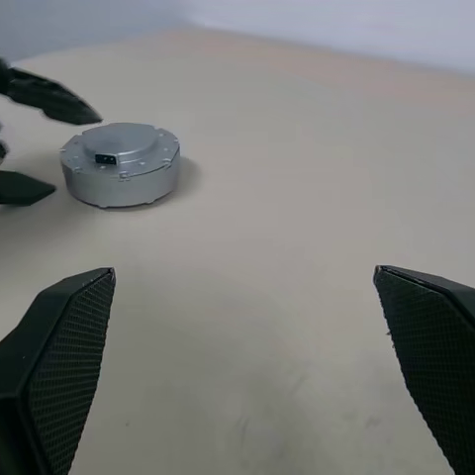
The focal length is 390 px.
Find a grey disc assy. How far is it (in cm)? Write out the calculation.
Pixel: (122, 163)
Opposite edges: (63, 167), (178, 161)
Apparent size = √((178 − 63)² + (167 − 161)²) = 115 px
Actual size ≈ 8.3 cm
Depth = focal length × actual size / apparent size = 390 × 8.3 / 115 = 28.1 cm
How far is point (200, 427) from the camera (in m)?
0.160
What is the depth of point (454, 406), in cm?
7.1
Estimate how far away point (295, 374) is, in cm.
17.9
